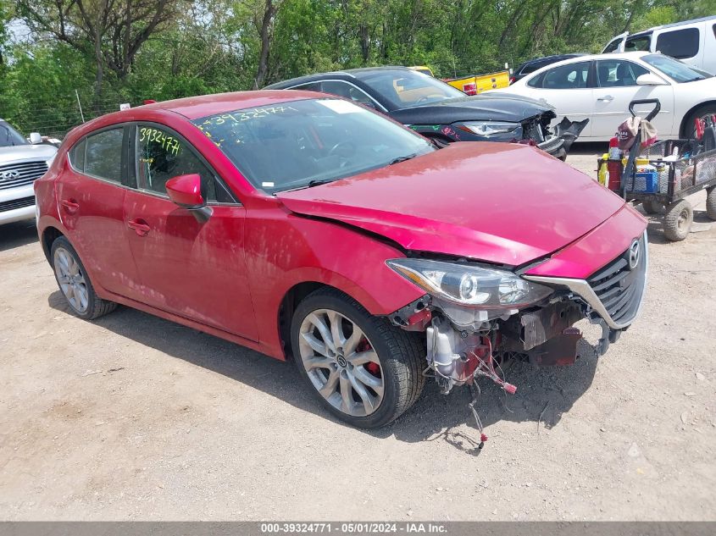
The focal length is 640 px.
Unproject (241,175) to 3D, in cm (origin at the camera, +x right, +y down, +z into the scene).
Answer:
(-69, -55, 377)

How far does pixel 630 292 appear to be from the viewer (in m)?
3.35

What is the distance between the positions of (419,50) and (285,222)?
81.7 ft

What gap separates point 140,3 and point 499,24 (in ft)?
60.5

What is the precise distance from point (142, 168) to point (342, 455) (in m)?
2.47

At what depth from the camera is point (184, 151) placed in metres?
4.08

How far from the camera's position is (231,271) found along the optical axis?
12.4 feet

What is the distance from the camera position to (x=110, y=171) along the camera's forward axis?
4746 millimetres

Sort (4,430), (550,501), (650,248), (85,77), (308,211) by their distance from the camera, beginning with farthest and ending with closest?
1. (85,77)
2. (650,248)
3. (4,430)
4. (308,211)
5. (550,501)

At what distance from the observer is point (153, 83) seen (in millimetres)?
21969

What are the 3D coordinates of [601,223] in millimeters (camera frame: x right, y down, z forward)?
(1271, -235, 3332)

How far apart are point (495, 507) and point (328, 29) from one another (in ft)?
77.3

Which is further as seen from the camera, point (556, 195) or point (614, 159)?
point (614, 159)

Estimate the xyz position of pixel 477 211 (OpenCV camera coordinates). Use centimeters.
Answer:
(60, -28, 318)

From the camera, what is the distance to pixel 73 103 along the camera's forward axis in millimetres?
18406

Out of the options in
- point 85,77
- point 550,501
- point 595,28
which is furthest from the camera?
point 595,28

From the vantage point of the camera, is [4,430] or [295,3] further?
[295,3]

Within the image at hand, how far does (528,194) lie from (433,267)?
0.82 meters

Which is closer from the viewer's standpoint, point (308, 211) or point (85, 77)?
point (308, 211)

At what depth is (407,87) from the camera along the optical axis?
27.8 feet

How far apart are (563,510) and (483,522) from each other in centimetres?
35

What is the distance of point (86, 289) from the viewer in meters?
5.42

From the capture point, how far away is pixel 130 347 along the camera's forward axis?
16.4 ft
